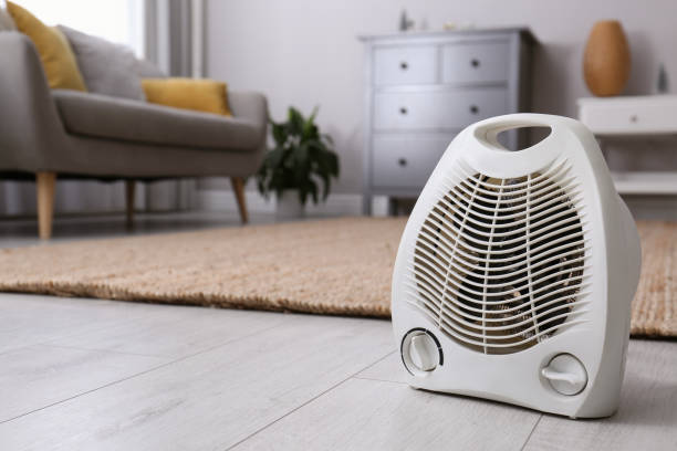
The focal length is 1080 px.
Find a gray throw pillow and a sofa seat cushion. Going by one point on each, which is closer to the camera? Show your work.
Gray throw pillow: at (105, 65), depth ≈ 486.7 cm
Sofa seat cushion: at (152, 123), depth ≈ 440.3 cm
Compare the depths: 440.3 < 486.7
Closer to the camera: sofa seat cushion
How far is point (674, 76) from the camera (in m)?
5.493
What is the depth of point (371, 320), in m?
2.685
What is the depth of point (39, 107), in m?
3.967
